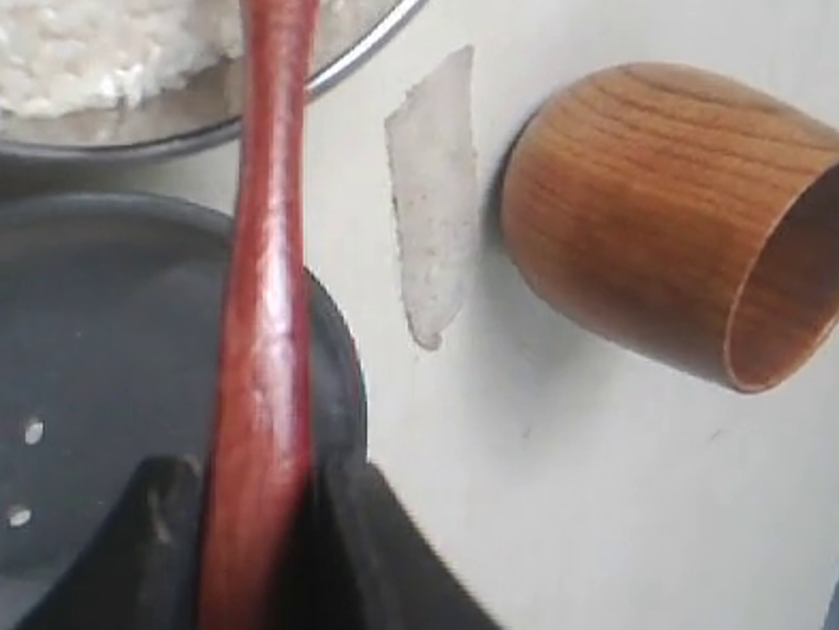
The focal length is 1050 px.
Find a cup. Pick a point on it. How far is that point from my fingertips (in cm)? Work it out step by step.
Where the fingertips would meet: at (261, 535), depth ≈ 12.0 cm
Cup: at (684, 214), depth ≈ 24.5 cm
Ahead = object depth - fingertip depth = 24.5 - 12.0 = 12.5 cm
Right of the fingertips ≈ 9.7 cm
Down from the fingertips ≈ -4.1 cm
Distance = √(ahead² + right² + down²) = √(12.5² + 9.7² + (-4.1)²) = 16.3 cm
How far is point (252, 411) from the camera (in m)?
0.104
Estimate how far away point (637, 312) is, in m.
0.258
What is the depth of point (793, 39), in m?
0.359
